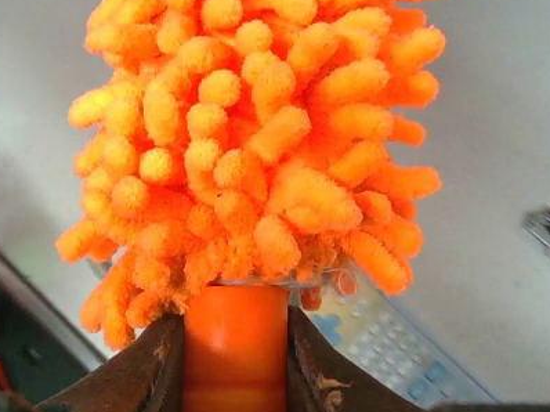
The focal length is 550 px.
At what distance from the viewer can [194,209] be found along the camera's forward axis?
0.12m

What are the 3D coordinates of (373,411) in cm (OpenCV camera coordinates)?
(1.4, 2.9, 7.6)

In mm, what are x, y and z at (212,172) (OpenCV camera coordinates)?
(-13, -7, 111)

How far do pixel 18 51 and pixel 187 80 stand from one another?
372mm

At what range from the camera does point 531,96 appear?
36.9cm

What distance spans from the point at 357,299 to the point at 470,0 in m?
0.23

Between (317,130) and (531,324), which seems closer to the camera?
(317,130)

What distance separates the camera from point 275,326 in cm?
11.8

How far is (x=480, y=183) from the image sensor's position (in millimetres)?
349

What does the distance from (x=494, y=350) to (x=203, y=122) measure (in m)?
0.26

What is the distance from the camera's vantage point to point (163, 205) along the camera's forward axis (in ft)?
0.38

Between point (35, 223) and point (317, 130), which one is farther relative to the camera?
point (35, 223)

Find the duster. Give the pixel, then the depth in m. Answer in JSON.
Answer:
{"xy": [260, 120], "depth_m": 0.115}

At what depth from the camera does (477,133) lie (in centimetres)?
36.2

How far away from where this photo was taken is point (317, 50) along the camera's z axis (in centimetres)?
11.3

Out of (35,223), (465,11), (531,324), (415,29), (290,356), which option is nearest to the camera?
(290,356)

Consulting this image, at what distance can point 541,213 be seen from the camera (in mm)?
337

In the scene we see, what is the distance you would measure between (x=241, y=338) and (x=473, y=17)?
0.35 metres
